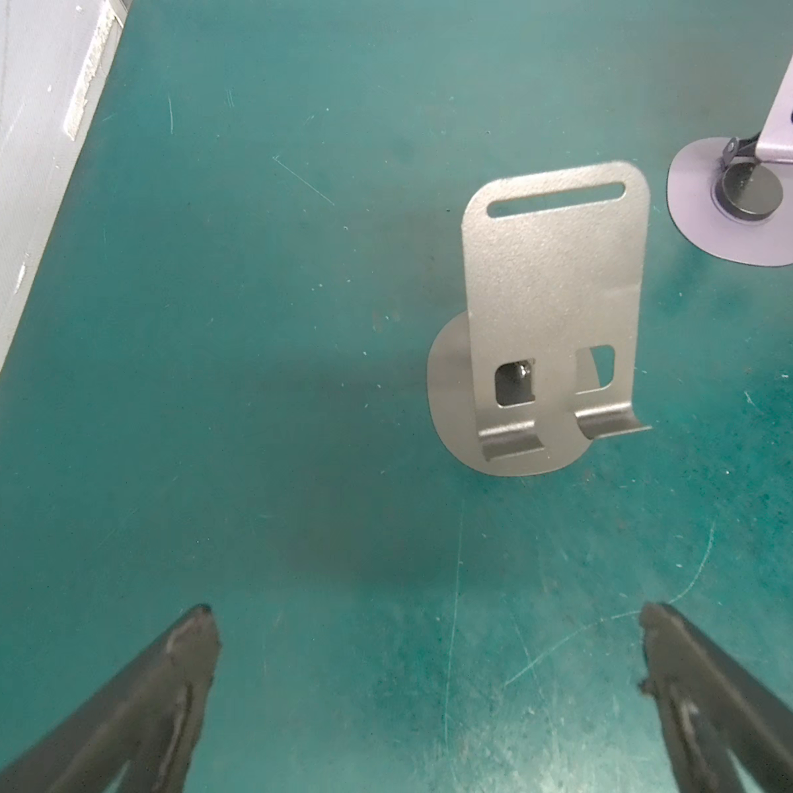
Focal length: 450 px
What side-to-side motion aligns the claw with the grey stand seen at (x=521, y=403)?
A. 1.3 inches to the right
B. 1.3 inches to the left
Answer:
A.
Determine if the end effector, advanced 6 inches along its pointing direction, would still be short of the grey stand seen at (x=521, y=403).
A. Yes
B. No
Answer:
B.
